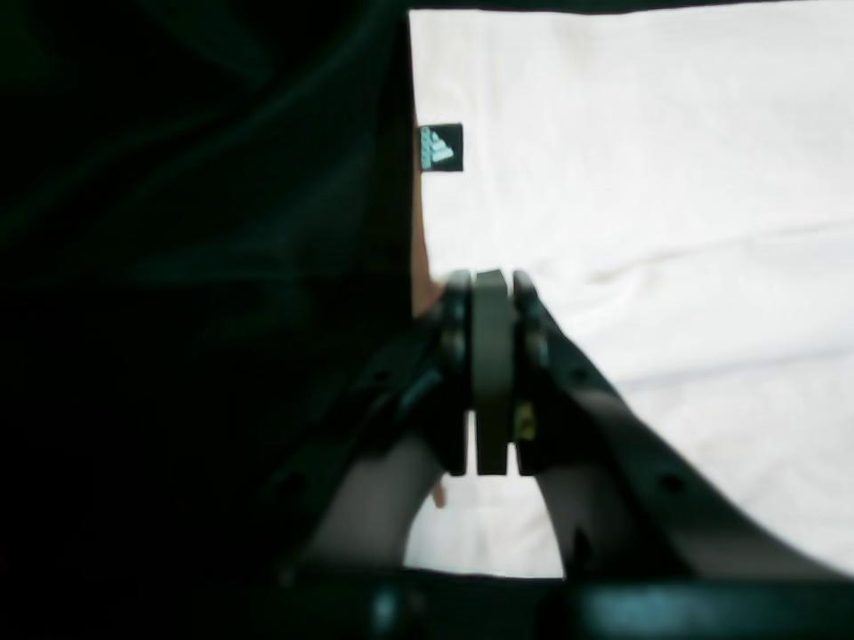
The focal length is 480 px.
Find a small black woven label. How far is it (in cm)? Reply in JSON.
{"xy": [443, 149], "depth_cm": 19.4}
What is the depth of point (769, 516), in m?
0.19
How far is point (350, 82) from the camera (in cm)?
19.7
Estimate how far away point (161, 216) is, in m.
0.19
